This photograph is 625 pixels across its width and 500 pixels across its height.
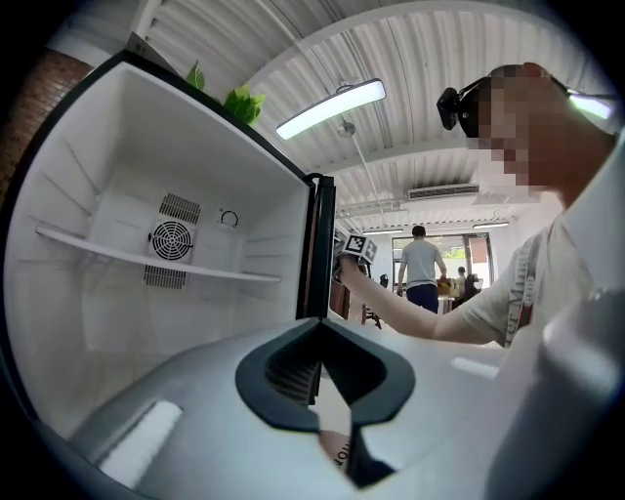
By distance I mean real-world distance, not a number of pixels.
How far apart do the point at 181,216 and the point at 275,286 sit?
258mm

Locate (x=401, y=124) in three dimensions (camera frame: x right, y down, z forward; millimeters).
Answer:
(1199, -1694, 1524)

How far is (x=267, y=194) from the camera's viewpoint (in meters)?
0.320

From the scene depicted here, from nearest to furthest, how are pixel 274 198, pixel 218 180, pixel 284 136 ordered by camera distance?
pixel 218 180, pixel 274 198, pixel 284 136

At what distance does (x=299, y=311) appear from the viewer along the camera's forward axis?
0.256 meters

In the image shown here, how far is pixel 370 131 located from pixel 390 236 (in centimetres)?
369.8

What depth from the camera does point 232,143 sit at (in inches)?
7.04

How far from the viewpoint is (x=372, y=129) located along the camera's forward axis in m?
1.720

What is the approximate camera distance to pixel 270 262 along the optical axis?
304 mm

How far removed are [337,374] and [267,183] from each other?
31.3cm

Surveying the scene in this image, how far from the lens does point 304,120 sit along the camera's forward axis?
1278 mm

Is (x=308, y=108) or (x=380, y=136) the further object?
(x=380, y=136)

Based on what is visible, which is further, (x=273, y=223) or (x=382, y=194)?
(x=382, y=194)

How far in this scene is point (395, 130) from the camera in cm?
164.3

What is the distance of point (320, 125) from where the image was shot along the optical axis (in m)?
1.767

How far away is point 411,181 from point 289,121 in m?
2.629

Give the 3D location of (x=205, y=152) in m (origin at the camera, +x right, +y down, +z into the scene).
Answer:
(-0.180, -0.157, 0.190)
